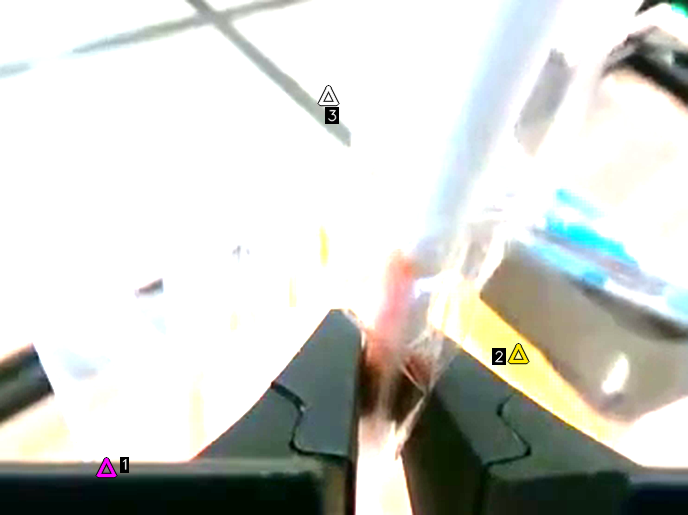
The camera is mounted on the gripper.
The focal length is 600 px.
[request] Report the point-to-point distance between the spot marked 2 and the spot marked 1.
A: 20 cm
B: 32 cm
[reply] B: 32 cm
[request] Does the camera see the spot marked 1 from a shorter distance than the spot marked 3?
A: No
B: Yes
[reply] B: Yes
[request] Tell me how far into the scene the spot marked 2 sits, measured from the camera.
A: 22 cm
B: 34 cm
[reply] B: 34 cm
